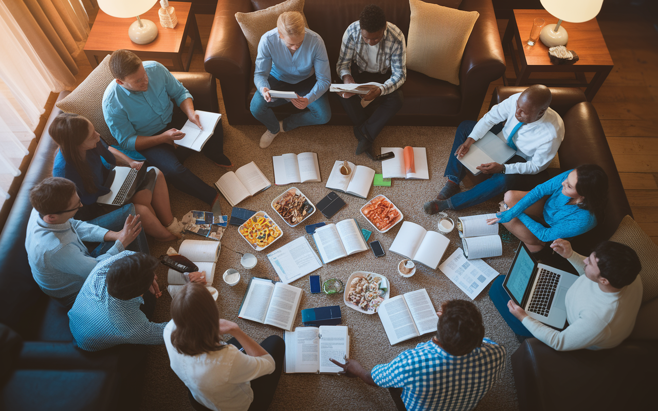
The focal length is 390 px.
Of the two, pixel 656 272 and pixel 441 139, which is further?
pixel 441 139

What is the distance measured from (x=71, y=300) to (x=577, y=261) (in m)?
3.02

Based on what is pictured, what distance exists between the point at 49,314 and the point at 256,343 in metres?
1.22

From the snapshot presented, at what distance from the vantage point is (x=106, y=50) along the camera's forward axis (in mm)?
3213

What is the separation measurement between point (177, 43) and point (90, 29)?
4.59ft

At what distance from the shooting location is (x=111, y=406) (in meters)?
1.92

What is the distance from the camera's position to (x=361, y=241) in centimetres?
288

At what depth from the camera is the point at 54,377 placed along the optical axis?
1943 mm

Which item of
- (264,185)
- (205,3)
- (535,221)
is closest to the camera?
(535,221)

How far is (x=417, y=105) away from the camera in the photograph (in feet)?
10.7

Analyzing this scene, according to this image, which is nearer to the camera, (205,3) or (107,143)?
(107,143)

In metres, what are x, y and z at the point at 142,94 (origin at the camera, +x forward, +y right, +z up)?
(2.71, -1.30, 0.78)

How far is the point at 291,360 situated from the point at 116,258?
1211mm

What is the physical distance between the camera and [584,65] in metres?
3.28

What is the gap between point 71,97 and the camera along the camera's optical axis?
8.74 ft

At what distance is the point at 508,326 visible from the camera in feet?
8.69

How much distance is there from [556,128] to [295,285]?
210cm

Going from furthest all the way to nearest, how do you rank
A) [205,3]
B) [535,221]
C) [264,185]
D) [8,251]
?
[205,3], [264,185], [535,221], [8,251]

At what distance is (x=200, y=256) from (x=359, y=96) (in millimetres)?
1785

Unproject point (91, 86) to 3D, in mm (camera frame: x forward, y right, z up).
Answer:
(2748, -1684, 847)

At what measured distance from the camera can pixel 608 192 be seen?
2.49 meters

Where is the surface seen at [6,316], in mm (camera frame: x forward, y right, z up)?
(2078, -1725, -594)
